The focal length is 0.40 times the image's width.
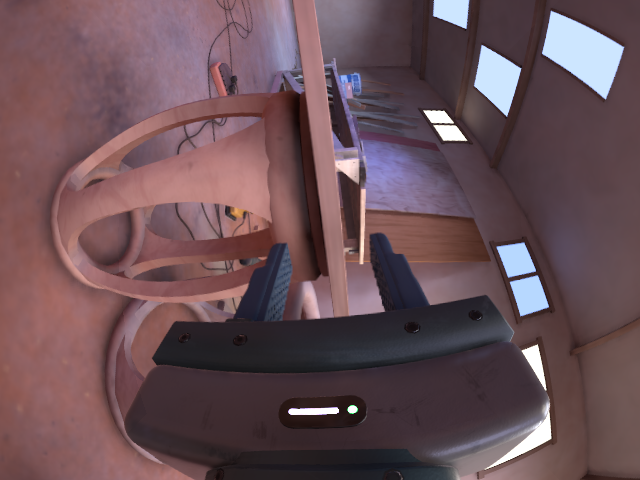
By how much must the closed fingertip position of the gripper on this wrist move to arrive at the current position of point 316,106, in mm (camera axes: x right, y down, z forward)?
(-9, -104, 6)

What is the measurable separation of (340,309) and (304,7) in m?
0.27

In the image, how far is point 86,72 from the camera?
0.29 meters

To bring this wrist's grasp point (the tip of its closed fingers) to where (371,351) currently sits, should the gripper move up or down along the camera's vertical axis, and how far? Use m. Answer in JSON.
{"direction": "down", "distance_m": 0.021}

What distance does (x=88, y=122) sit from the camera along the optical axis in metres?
0.33

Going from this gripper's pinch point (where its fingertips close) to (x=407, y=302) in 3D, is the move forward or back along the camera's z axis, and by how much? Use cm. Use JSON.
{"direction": "back", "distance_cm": 7.0}

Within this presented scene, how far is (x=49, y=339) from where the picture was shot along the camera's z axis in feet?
0.73

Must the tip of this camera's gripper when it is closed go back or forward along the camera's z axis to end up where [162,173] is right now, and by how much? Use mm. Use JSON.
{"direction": "forward", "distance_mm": 49}

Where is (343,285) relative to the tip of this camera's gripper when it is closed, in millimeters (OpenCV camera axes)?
(16, 35, 74)

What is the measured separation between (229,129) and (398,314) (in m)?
1.26

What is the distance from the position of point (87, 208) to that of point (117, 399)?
35.2 centimetres

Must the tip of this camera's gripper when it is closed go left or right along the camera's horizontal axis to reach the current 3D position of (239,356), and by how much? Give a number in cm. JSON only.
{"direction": "left", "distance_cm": 2.9}

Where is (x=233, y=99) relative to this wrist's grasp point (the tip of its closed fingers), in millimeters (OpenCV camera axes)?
(-118, -190, 122)

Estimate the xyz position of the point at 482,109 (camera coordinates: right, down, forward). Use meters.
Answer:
(2.586, -2.076, 3.146)

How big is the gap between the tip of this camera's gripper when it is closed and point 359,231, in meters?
1.45

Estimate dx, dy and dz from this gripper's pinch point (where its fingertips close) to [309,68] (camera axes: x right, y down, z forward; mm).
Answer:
(-14, -131, -7)

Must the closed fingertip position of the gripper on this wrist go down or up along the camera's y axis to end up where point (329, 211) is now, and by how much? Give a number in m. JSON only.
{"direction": "up", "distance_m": 0.030}

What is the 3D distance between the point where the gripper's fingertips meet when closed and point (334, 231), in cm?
5.2

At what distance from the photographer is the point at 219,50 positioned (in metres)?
0.94

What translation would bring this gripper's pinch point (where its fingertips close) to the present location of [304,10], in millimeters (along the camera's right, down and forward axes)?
(-18, -175, -29)
